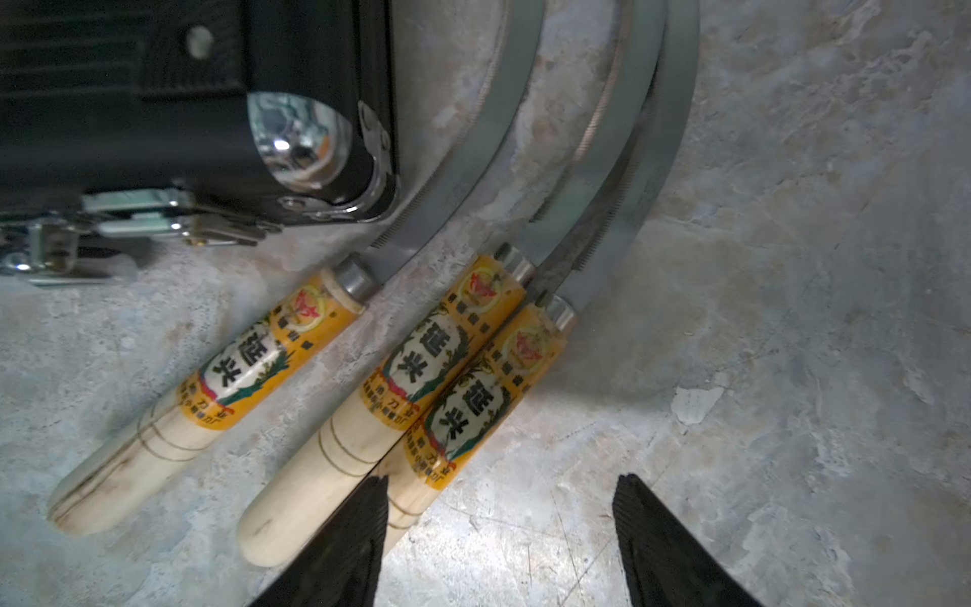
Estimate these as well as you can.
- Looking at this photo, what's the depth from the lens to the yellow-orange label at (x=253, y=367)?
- That's 11.9 centimeters.
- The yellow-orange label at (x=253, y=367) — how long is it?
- 6.3 centimeters end to end.
